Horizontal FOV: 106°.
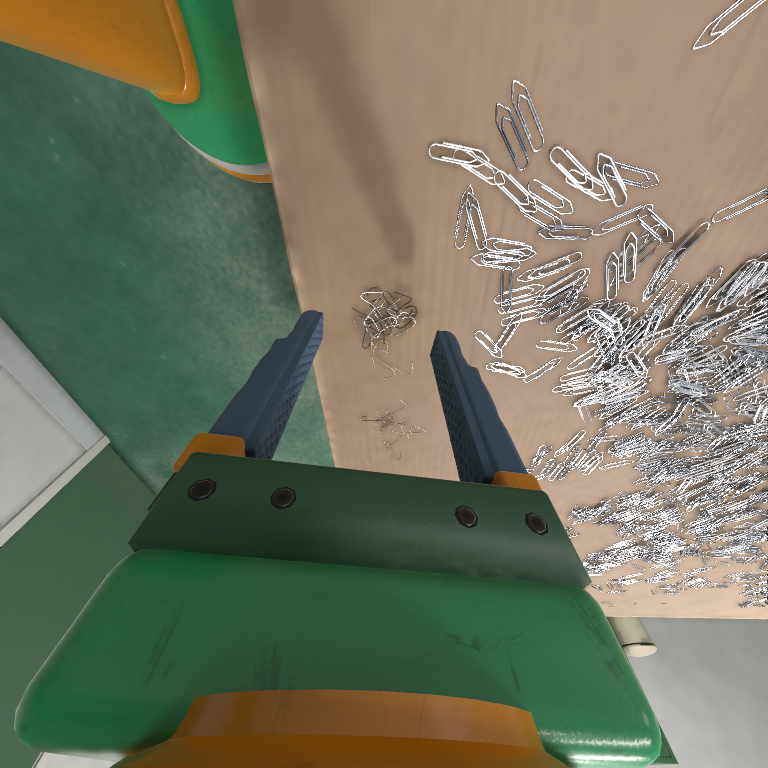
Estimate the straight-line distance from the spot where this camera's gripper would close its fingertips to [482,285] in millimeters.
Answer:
85

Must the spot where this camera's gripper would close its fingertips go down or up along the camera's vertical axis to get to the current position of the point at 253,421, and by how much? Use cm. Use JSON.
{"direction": "down", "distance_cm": 4.0}

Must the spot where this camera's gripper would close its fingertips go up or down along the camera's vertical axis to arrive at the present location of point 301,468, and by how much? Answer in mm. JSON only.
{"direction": "down", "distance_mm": 47}

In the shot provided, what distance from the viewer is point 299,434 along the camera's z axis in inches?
54.60

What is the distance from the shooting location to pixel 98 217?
2.791 feet

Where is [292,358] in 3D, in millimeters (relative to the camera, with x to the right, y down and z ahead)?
(-37, -10, 115)

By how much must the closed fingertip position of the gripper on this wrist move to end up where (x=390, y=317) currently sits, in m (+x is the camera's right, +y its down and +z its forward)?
(0.007, -0.018, 0.034)

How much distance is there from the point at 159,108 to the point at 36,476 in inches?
57.55

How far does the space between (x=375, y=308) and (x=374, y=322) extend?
1.2 centimetres

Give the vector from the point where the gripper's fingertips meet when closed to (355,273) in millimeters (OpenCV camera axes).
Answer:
(-16, -46, 27)

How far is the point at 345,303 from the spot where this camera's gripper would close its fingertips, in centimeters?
5.5

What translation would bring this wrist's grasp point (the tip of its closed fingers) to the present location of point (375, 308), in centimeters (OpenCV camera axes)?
(-0.3, -2.5, 3.7)

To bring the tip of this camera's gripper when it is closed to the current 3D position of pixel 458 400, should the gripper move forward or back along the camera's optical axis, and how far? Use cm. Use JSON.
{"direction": "back", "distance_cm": 5.3}

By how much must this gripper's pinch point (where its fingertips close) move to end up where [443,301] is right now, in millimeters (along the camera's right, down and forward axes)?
(45, -30, 37)

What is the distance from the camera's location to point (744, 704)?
2113 mm

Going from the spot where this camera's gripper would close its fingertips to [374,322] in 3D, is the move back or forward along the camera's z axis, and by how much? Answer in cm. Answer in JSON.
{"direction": "forward", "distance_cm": 4.7}

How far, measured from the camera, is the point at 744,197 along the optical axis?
16.2 cm

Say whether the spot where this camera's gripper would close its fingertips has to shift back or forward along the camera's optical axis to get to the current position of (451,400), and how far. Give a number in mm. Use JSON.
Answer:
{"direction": "back", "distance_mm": 45}

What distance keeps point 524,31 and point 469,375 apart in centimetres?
15.6
